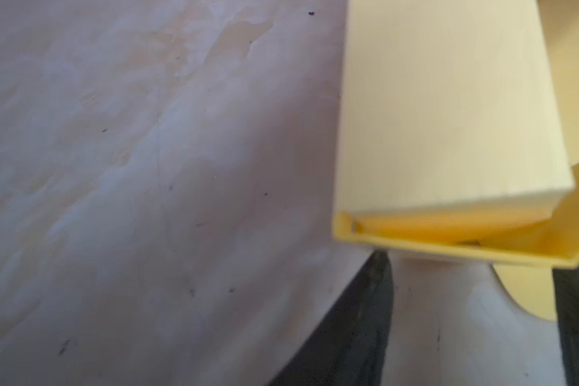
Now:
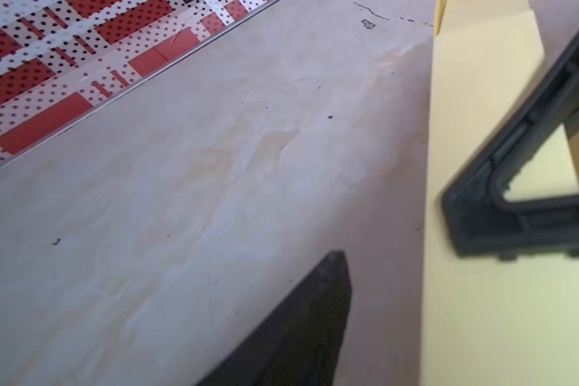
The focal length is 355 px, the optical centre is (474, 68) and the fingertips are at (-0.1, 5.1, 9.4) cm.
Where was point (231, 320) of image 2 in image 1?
[192, 232]
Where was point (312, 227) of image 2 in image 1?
[291, 134]
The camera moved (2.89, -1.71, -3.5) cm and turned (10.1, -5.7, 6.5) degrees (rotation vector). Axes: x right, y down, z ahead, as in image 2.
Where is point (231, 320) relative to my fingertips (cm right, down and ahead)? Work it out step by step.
Same point in image 1: (192, 232)
Lens distortion: small
Corrected for the turn = (192, 232) rotated by (-10.1, 5.7, -6.5) degrees = (243, 331)
Shift in x = 243 − 231 = 12 px
Pixels from centre = 243 − 474 = -231 px
Depth = (focal length × move right − pixels from centre × move ahead) ÷ shift = (355 × 2.89 − (-231) × (-3.5)) ÷ 12 = (1025.95 − 808.5) ÷ 12 = 217.45 ÷ 12 = 18.1 cm
Right of the camera ≈ -12.4 cm
Down from the camera ≈ 12.0 cm
Offset = (right, down, depth) − fingertips = (-12.4, 12.0, 18.1) − (-0.1, 5.1, 9.4) = (-12.3, 6.9, 8.7) cm
Between the fingers? no
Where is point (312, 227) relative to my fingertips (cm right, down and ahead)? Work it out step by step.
Same point in image 1: (291, 134)
Lens distortion: small
Corrected for the turn = (291, 134) rotated by (-10.1, 5.7, -6.5) degrees = (337, 216)
Shift in x = 337 − 312 = 25 px
Pixels from centre = 337 − 474 = -137 px
Depth = (focal length × move right − pixels from centre × move ahead) ÷ shift = (355 × 2.89 − (-137) × (-3.5)) ÷ 25 = (1025.95 − 479.5) ÷ 25 = 546.45 ÷ 25 = 21.9 cm
Right of the camera ≈ -10.1 cm
Down from the camera ≈ 9.3 cm
Offset = (right, down, depth) − fingertips = (-10.1, 9.3, 21.9) − (-0.1, 5.1, 9.4) = (-10.0, 4.2, 12.5) cm
Between the fingers? no
